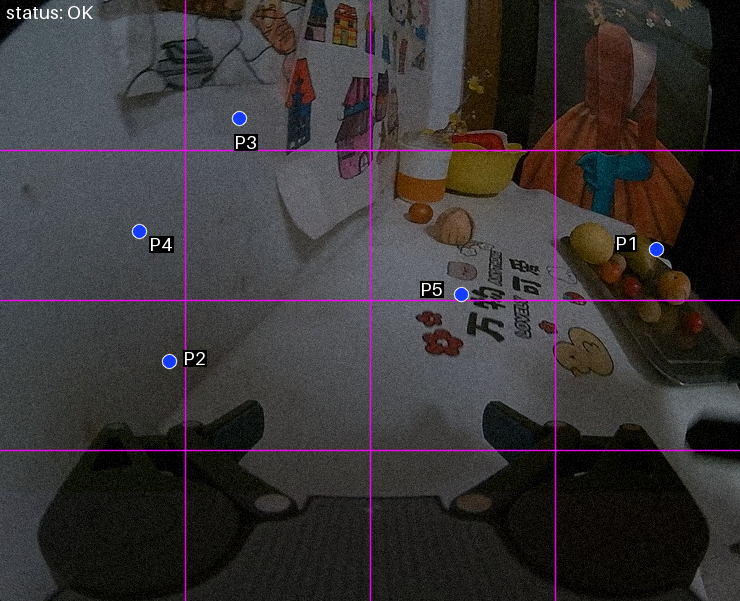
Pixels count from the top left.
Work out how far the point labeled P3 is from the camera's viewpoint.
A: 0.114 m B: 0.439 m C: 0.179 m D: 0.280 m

C

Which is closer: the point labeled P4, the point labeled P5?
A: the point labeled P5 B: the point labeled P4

B

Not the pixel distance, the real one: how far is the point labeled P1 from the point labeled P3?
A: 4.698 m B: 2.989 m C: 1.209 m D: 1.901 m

C

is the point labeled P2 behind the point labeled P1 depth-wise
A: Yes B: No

B

